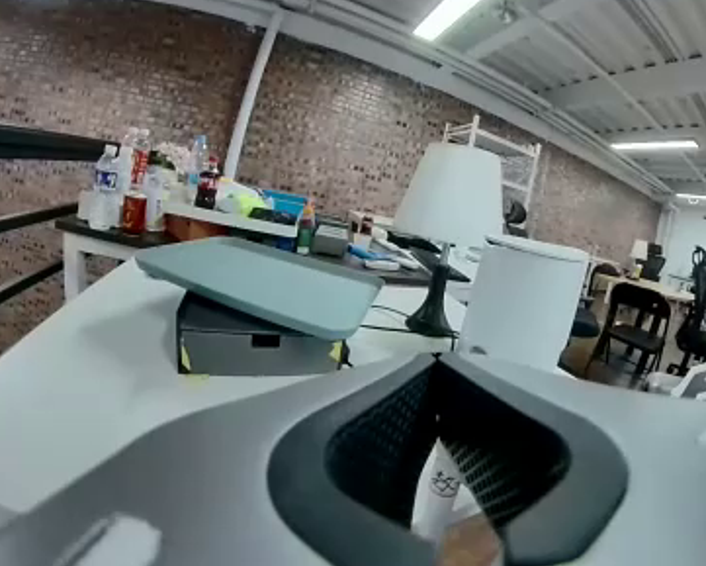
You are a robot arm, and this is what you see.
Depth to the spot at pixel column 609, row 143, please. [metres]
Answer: 2.726 metres
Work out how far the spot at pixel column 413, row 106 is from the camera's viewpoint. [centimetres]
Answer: 271.0 centimetres
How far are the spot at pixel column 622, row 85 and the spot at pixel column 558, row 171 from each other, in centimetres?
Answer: 169.6 centimetres
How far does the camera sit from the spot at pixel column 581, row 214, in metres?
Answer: 3.736 metres
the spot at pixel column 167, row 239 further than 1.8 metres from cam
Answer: nope
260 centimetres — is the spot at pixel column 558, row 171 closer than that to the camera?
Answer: nope
